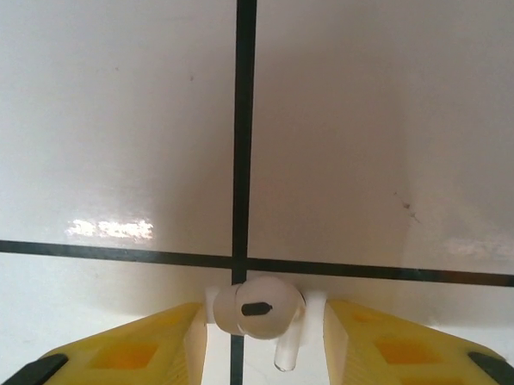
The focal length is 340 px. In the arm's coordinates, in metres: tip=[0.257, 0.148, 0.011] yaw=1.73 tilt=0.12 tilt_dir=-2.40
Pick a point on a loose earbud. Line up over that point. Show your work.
Loose earbud: pixel (257, 309)
Spot straight below the gripper: (264, 319)
Gap right in the image ~ 0.000 m
Gap up in the image ~ 0.011 m
Image right, in the arm's axes = (cos(yaw), sin(yaw)) = (cos(1.73), sin(1.73)) = (-0.159, 0.987)
Image up, in the arm's axes = (-sin(yaw), cos(yaw)) = (-0.987, -0.159)
Move = gap right * image right + gap up * image up = 0.000 * (-0.159, 0.987) + 0.011 * (-0.987, -0.159) = (-0.011, -0.002) m
Goal = tip + move = (0.257, 0.148) + (-0.011, -0.002) = (0.246, 0.146) m
Distance to move = sqrt((-0.011)**2 + (-0.002)**2) = 0.011 m
Lined up before the move (within 0.02 m)? 0.011 < 0.02, so yes
